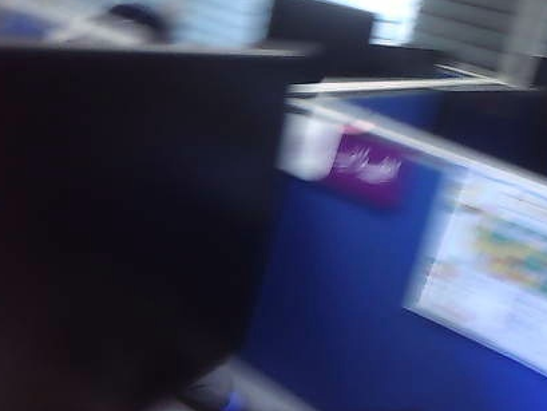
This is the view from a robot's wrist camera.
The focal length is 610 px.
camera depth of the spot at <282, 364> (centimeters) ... 92.2
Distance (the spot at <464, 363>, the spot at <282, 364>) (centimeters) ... 28.6
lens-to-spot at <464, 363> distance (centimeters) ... 75.0
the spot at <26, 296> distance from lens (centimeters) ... 42.3
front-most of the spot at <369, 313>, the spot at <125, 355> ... spot at <125, 355>
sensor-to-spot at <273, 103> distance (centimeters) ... 56.8
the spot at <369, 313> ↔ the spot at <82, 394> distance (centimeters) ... 40.6
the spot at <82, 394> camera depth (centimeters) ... 52.1
